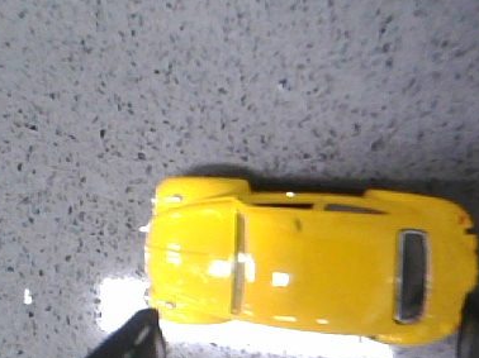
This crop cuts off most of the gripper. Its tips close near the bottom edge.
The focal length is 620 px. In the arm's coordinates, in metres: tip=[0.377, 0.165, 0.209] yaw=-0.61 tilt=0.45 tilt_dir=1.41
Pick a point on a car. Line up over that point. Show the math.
Car: pixel (379, 265)
Going straight down, the gripper lands at: (362, 301)
Error right in the image: about 0.005 m
Error up in the image: about 0.009 m
Image right, in the arm's axes = (cos(yaw), sin(yaw)) = (cos(-0.61), sin(-0.61)) = (0.820, -0.573)
Image up, in the arm's axes = (-sin(yaw), cos(yaw)) = (0.573, 0.820)
Move = error right * image right + error up * image up = 0.005 * (0.820, -0.573) + 0.009 * (0.573, 0.820) = (0.009, 0.005) m
Goal = tip + move = (0.377, 0.165) + (0.009, 0.005) = (0.386, 0.170) m
Distance to move = sqrt(0.009^2 + 0.005^2) = 0.010 m
Lined up to begin with (within 0.02 m)? 0.010 < 0.02, so yes
